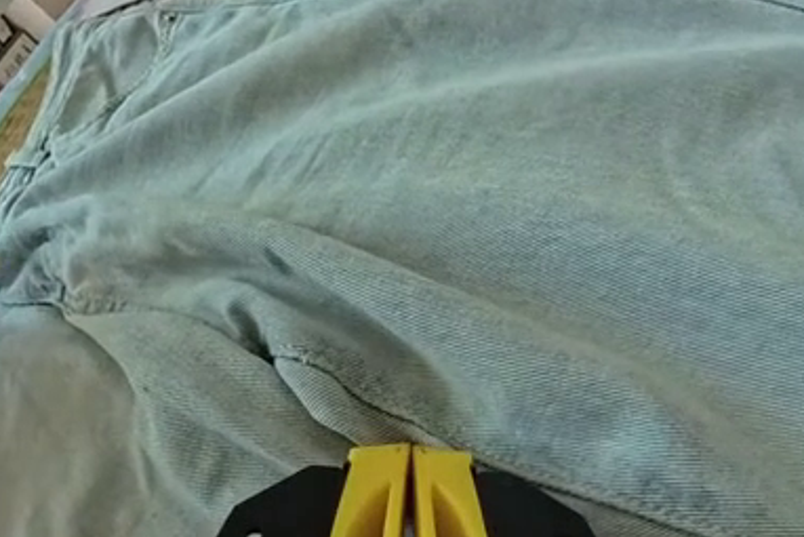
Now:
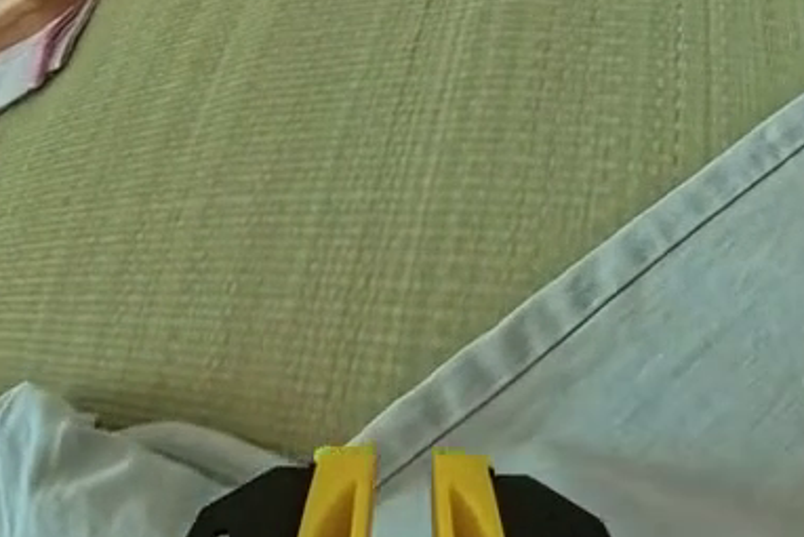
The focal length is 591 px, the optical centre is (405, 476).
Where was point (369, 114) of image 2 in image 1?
[803, 72]
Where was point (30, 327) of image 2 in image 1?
hidden
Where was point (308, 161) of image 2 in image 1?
[715, 99]
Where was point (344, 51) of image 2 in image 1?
out of view
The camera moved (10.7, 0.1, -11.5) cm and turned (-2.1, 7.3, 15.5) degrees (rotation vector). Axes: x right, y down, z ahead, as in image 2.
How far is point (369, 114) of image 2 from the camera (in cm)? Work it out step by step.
In image 1: (803, 72)
Lens distortion: too large to triangulate
Depth by eye ≈ 29.6 cm
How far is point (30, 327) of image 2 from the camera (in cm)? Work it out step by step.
In image 1: hidden, so can't triangulate
Depth by eye ≈ 36.7 cm
